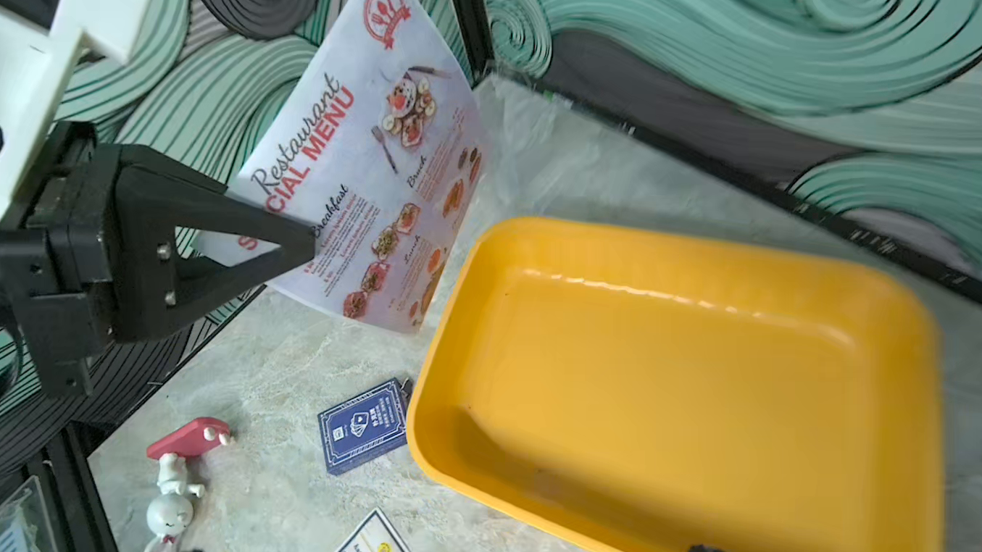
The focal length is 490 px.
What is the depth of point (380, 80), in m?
0.232
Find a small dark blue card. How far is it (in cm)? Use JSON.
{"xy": [363, 424], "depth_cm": 48.2}
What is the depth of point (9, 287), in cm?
15.5
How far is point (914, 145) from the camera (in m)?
0.391
